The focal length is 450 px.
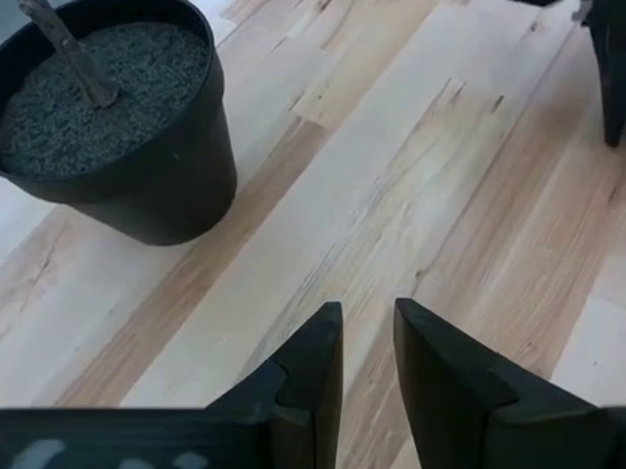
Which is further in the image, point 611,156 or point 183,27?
point 611,156

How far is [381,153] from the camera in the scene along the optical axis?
0.945ft

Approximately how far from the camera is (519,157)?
0.271 m

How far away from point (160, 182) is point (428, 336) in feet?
0.525

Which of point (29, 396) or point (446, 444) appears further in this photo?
point (29, 396)

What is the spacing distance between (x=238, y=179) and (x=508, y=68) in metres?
0.199

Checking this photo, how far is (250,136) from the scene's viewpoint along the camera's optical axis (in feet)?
1.016

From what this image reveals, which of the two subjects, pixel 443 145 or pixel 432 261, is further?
pixel 443 145

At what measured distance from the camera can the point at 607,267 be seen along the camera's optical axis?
23.3cm

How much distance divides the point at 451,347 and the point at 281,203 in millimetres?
212

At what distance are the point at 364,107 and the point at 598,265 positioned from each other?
172 millimetres

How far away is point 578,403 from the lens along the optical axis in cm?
6.0

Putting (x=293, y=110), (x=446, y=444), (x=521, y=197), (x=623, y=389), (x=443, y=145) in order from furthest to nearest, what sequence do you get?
(x=293, y=110) > (x=443, y=145) > (x=521, y=197) > (x=623, y=389) > (x=446, y=444)

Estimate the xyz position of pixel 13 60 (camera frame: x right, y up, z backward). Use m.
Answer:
(-0.153, 0.089, -0.232)

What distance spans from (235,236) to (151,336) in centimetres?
7.4

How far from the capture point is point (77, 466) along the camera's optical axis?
3.6cm

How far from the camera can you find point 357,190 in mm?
277

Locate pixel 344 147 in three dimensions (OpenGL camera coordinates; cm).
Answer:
(2.1, 5.6, -29.4)

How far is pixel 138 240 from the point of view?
28.2cm

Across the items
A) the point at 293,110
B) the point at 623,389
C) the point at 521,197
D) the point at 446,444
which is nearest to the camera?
the point at 446,444

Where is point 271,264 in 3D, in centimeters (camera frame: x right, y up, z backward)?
(-2.4, -1.7, -26.2)

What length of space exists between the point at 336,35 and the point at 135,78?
0.175m

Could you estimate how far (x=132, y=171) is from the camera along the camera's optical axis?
0.190 meters
